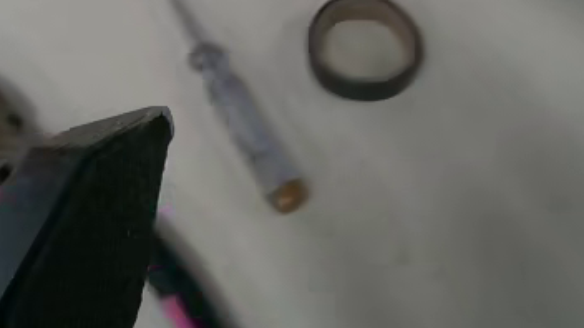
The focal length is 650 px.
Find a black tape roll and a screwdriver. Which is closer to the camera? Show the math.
Black tape roll: pixel (377, 9), depth ≈ 25.2 cm
Screwdriver: pixel (281, 183), depth ≈ 21.6 cm
Compare the depths: 21.6 < 25.2
Closer: screwdriver
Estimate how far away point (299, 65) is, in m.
0.246
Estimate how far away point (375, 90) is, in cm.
23.7
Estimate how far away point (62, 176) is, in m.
0.070
